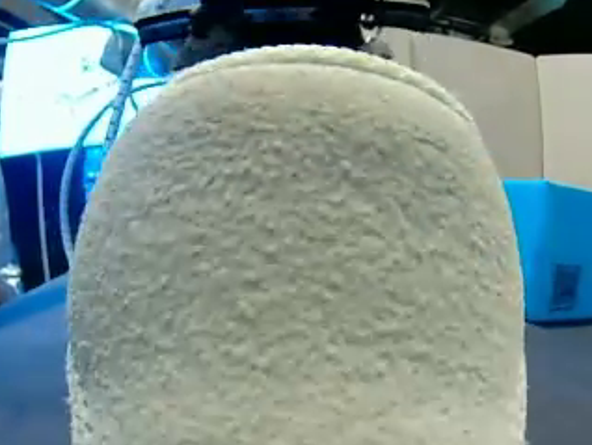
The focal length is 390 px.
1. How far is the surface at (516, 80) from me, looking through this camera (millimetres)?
2028 mm
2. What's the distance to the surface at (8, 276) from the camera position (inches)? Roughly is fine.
78 in
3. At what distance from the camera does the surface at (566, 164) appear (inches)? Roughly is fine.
75 in
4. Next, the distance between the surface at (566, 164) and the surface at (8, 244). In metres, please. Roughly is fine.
3.39 m
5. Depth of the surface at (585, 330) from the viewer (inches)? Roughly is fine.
12 in
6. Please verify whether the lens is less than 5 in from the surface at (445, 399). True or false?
True
